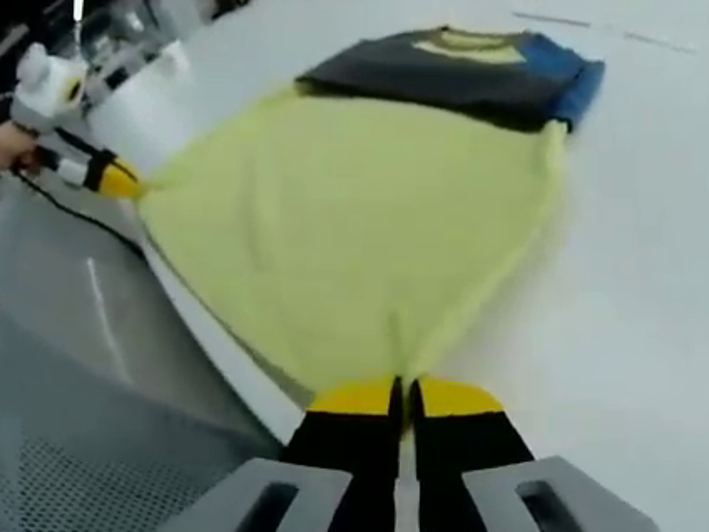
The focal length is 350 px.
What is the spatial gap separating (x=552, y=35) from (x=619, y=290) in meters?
0.37

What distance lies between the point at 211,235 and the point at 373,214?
0.14 m

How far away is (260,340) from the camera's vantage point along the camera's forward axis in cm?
19.8

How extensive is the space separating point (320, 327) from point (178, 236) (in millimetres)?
180

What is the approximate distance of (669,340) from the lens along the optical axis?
0.12m

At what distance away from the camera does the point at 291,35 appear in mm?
619

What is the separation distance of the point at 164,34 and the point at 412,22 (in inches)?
248.76

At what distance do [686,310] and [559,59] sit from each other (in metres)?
0.29

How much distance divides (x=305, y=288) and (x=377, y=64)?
0.28 meters

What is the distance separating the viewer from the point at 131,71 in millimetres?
4115

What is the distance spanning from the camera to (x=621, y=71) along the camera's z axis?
0.819 feet

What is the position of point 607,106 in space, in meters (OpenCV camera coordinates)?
(0.216, -0.135, 0.226)

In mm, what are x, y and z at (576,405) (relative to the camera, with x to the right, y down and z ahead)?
(96, 67, 130)

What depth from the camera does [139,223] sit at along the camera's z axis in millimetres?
352

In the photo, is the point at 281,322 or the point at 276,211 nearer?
the point at 281,322

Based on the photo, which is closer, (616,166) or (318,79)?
(616,166)

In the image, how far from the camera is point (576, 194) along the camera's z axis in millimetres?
192

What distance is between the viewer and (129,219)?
14.49 inches

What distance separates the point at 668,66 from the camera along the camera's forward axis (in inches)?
9.11

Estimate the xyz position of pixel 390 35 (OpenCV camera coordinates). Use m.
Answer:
(0.043, -0.333, 0.438)

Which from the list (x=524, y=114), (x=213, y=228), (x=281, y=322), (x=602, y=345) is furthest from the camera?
(x=213, y=228)

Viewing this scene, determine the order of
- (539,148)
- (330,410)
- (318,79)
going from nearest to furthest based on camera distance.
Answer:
(330,410), (539,148), (318,79)

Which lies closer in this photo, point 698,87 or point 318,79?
point 698,87
